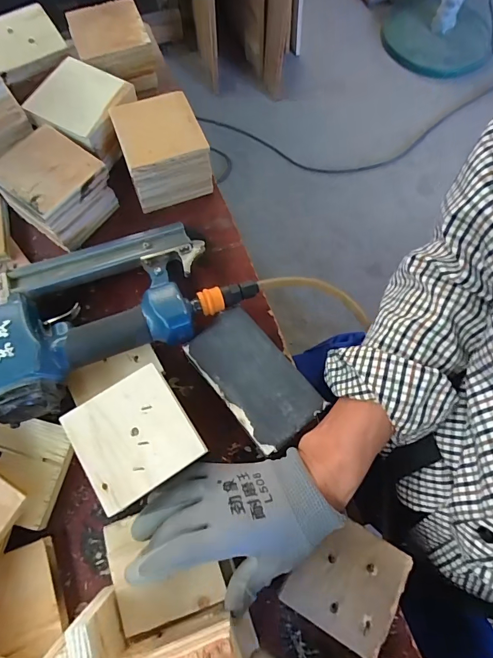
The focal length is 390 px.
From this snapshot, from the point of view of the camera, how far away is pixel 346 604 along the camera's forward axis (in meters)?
0.35

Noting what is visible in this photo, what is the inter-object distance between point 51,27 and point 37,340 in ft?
1.27

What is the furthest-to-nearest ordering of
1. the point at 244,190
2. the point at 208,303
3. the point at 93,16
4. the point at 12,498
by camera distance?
the point at 244,190, the point at 93,16, the point at 208,303, the point at 12,498

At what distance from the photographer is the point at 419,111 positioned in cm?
155.7

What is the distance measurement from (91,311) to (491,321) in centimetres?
37.4

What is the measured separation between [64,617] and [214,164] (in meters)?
1.21

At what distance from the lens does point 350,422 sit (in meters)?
0.34

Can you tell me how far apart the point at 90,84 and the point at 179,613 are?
541 mm

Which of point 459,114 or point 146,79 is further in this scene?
point 459,114

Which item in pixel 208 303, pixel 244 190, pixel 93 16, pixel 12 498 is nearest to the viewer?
pixel 12 498

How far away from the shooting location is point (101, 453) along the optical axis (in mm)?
319

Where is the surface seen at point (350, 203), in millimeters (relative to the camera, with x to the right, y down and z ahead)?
(336, -410, 1286)

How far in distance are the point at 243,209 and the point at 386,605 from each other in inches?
43.57

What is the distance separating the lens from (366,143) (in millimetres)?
1608

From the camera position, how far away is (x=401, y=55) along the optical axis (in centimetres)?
147.6

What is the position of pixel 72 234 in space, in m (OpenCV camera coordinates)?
(-0.195, -0.107, 0.427)

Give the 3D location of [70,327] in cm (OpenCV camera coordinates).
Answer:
(-17.3, -0.2, 37.5)

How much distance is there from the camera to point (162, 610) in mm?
331

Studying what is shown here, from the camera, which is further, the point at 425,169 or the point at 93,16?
the point at 425,169

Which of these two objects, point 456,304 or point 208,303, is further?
point 208,303

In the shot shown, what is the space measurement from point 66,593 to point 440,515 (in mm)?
354

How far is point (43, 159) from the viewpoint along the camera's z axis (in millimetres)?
396

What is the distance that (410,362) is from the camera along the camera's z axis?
1.083 ft
